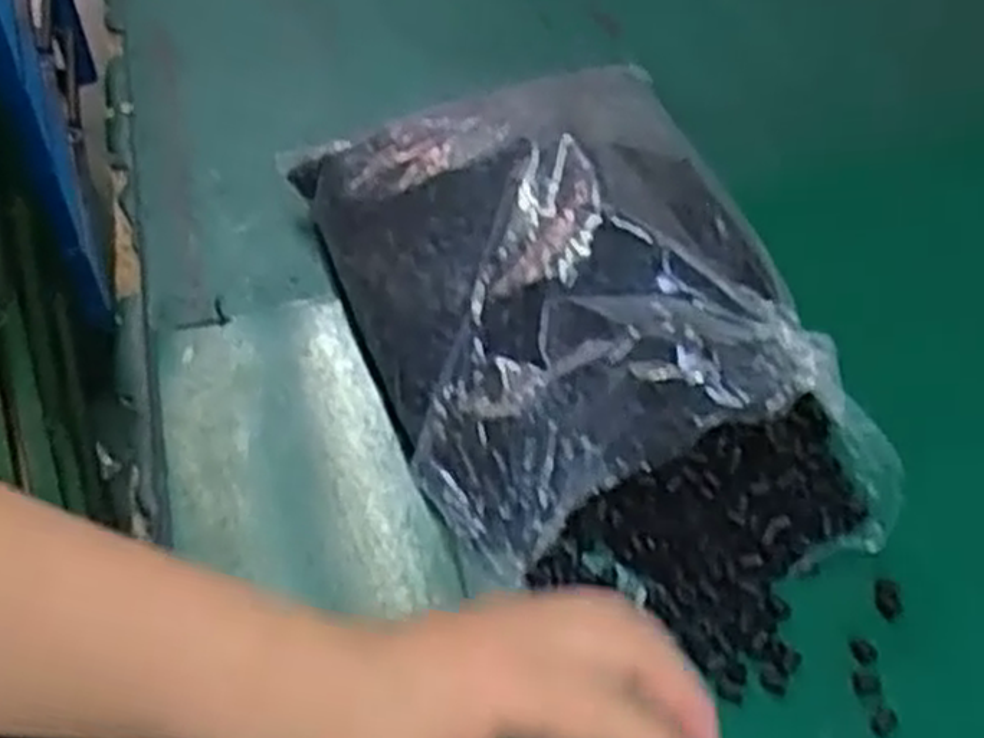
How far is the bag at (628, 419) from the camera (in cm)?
48.9
